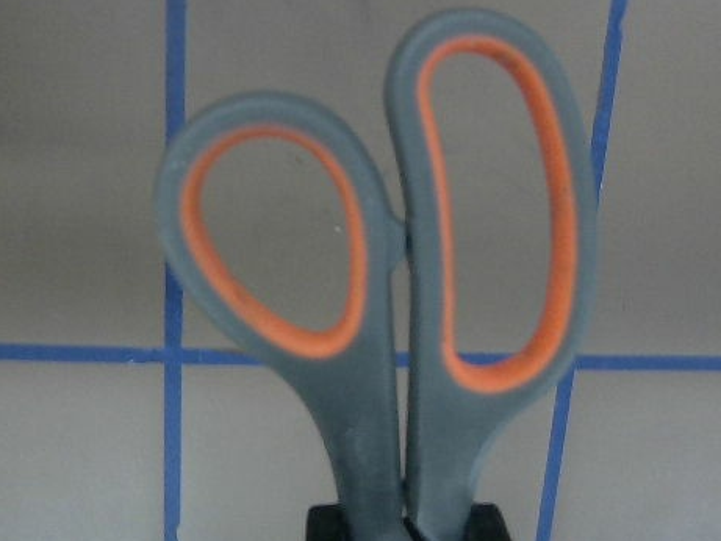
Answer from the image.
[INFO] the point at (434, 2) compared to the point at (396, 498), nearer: the point at (396, 498)
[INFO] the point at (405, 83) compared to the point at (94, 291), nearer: the point at (405, 83)
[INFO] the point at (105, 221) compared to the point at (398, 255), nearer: the point at (398, 255)
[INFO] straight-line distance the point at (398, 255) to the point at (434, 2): 0.296 m
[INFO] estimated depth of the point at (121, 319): 0.405 m
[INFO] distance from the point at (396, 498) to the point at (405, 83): 0.079 m
